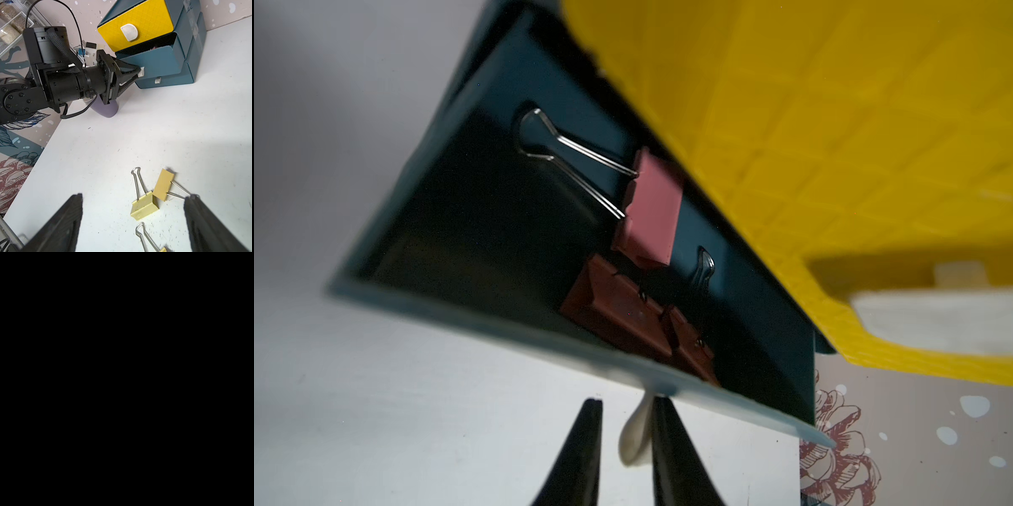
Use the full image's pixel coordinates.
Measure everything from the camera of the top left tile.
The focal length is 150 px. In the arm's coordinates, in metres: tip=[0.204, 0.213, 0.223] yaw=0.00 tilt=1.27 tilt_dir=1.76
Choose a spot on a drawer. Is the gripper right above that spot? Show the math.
Drawer: pixel (158, 60)
Going straight down, the gripper lands at: (204, 242)
Offset right in the picture ~ 0.014 m (measured parallel to the ground, though from here the point appears left of the landing spot)
Offset up in the picture ~ 0.296 m
Picture right, in the arm's axes = (cos(yaw), sin(yaw)) = (cos(0.00), sin(0.00)) = (1.000, 0.000)
Picture up, in the arm's axes = (-sin(yaw), cos(yaw)) = (0.000, 1.000)
Move = offset right * picture right + offset up * picture up = 0.014 * (1.000, 0.000) + 0.296 * (0.000, 1.000) = (0.014, 0.296) m
Target = tip + move = (0.204, 0.213) + (0.014, 0.296) = (0.218, 0.509) m
Distance to move = sqrt(0.014**2 + 0.296**2) = 0.296 m
Lined up (within 0.02 m)? 0.296 >= 0.02, so no
